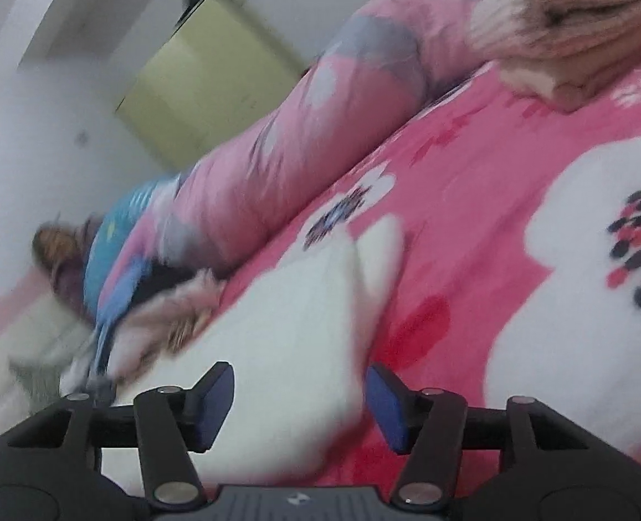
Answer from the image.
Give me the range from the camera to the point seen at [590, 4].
224 mm
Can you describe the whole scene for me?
A tilted view shows a bed covered with a bright pink spread that has large white flowers on it. A white, soft-looking item lies in front of the gripper, with a long bundle of pink and grey bedding behind it and folded knit fabric at the upper right. Other fabrics are piled on the left, and a yellowish-green panel stands out against the pale wall in the background.
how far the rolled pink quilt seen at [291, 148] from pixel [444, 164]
419 mm
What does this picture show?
It shows a black two-fingered gripper facing a white, soft item on a pink flowered bedspread, with bundled bedding and other fabrics around it.
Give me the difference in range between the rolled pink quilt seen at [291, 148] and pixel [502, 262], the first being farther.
607 mm
